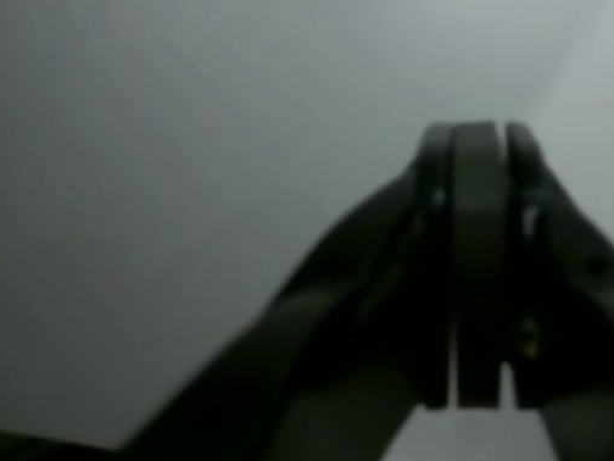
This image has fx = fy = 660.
Prompt: Give me the range from the camera to point <366, 278>.
Response: approximately 3.2 inches

Prompt: From this vantage point, how far off is point <333, 54>?
Response: approximately 9.2 inches

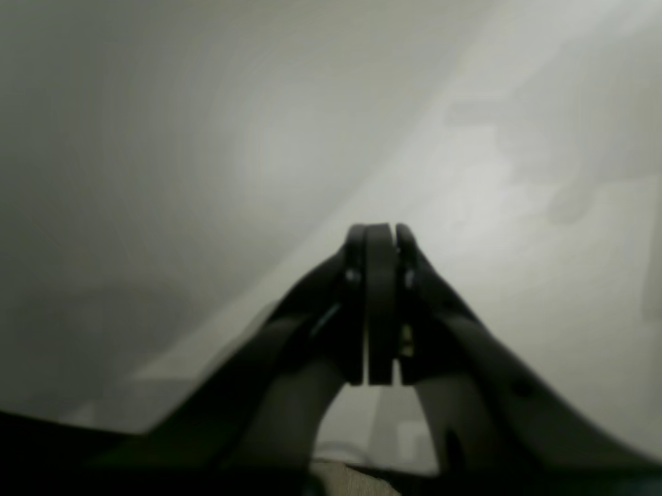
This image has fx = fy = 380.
Prompt: Give me the range from the camera to point <595, 410>.
Response: approximately 7.6 inches

Prompt: From this vantage point, how far off is point <614, 116>?
Response: approximately 8.2 inches

